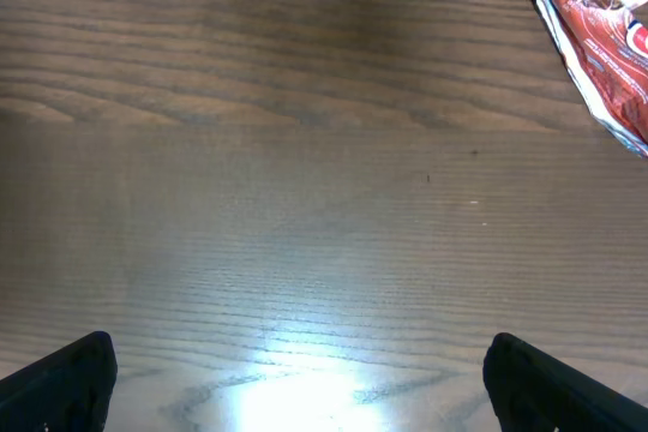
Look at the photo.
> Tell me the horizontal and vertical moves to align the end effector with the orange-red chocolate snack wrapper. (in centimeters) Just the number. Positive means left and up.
(-22.6, 5.1)
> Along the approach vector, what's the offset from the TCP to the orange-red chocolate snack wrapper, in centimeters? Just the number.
22.1
